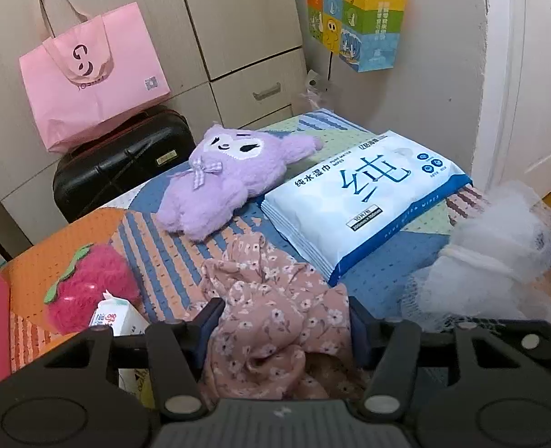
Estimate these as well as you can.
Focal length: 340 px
Which one is closer up, the spot at (144, 10) or the plush toy at (227, 174)? -> plush toy at (227, 174)
Given the spot at (346, 276) and the tabletop at (167, 247), return the one closer to the camera. -> spot at (346, 276)
which is nearer, the spot at (37, 347) or the floral cloth at (277, 310) -> floral cloth at (277, 310)
Is the spot at (417, 102) or is the spot at (77, 118) the farther one from the camera? -> spot at (417, 102)
How far is the floral cloth at (277, 310) from the plush toy at (227, 174)? In mm, please. Just the number. -> 117
Give me the range from the camera to the spot at (24, 305). In mm, please. Just the number. -> 206
Can you tell how far the spot at (293, 93) is from the camera? In mm, please. Just the number. -> 1079
